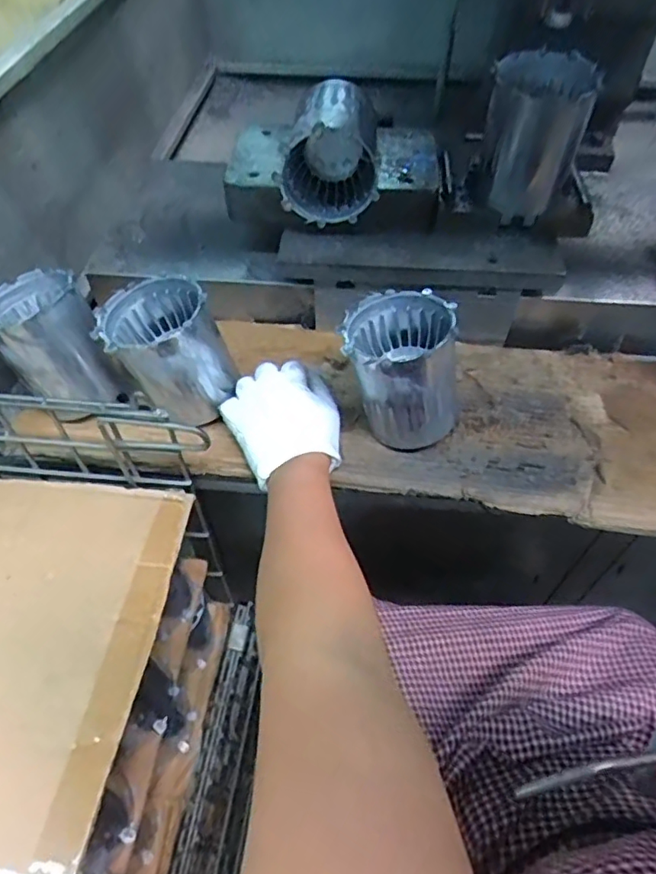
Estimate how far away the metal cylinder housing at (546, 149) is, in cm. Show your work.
Edges: (555, 51), (523, 226)
Actual size ≈ 17.6 cm
Size in the image = √((555 - 523)² + (226 - 51)²) = 178 px
Focal length ≈ 570 px
Distance from the camera = focal length × actual size / size in the image = 570 × 17.6 / 178 = 56.4 cm
